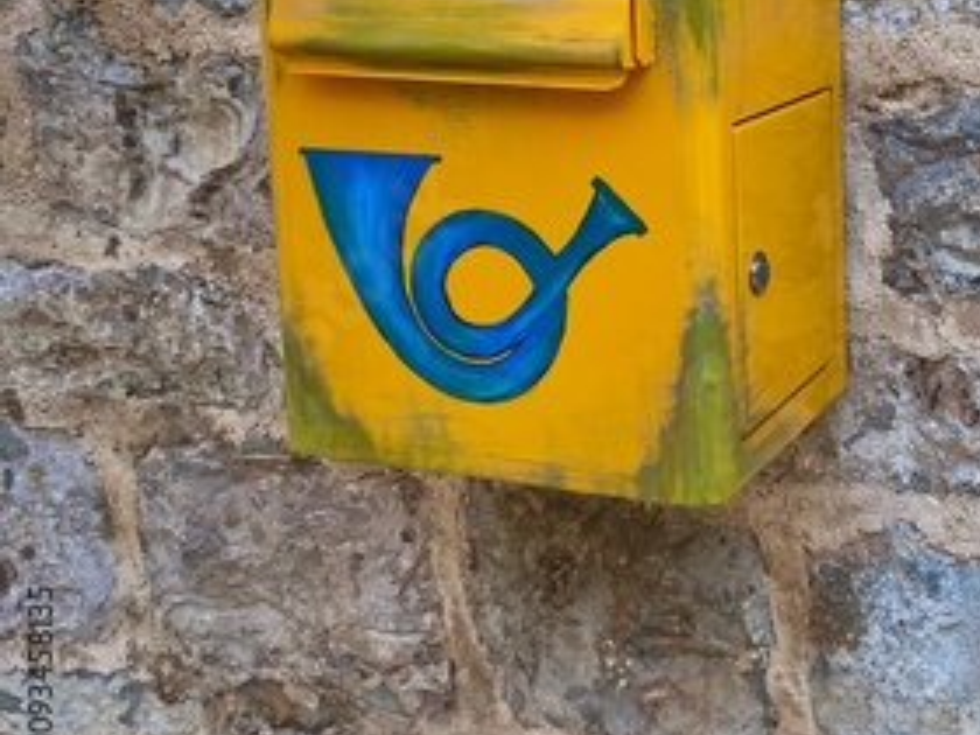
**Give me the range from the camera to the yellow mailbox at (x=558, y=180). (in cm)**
187.4 cm

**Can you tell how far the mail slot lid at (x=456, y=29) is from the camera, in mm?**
1866 mm

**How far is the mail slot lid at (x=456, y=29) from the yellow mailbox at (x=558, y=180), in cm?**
12.5 cm

